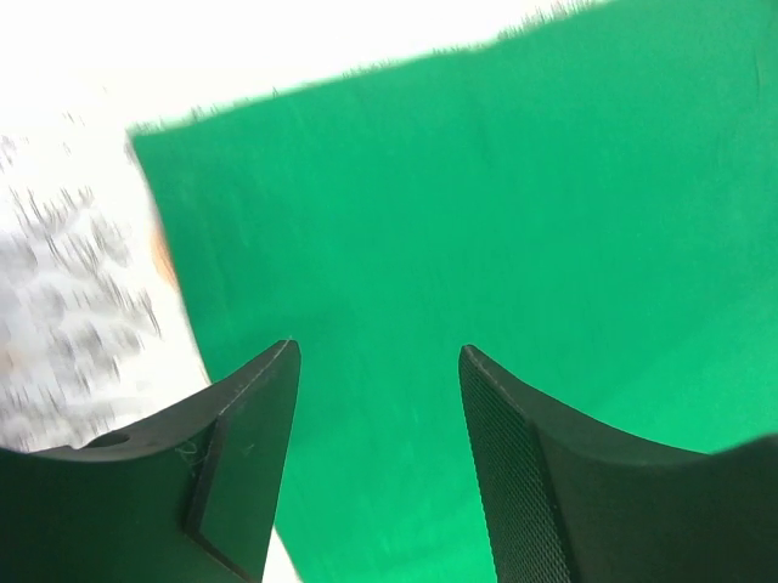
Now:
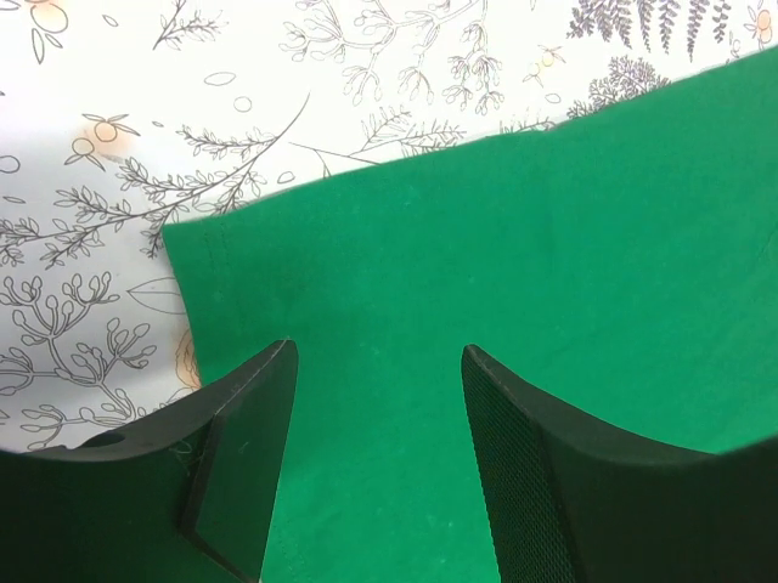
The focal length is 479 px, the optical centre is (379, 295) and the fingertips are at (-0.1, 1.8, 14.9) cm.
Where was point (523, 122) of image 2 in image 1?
[455, 46]
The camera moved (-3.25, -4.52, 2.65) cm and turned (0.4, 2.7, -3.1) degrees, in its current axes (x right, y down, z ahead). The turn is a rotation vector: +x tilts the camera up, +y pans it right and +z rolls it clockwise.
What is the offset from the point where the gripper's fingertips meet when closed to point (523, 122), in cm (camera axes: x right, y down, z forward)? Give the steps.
In image 1: (455, 46)
Lens distortion: small
With the camera's turn undone = (455, 46) rotated by (-0.4, -2.7, 3.1) degrees = (445, 56)
Parallax in x = 445 - 523 = -78 px
Pixels from centre = 445 - 379 = 66 px
Depth = (focal length * move right - pixels from centre * move ahead) / parallax = (479 * (-3.25) - 66 * 2.65) / (-78) = (-1556.75 - 174.9) / (-78) = -1731.65 / (-78) = 22.2 cm
Right of the camera ~ 6.8 cm
Down from the camera ~ -8.2 cm
From the fingertips = (right, down, depth) - fingertips = (6.8, -8.2, 22.2) - (-0.1, 1.8, 14.9) = (6.9, -10.0, 7.3) cm
If I closed now, would that point be between the fingertips? no
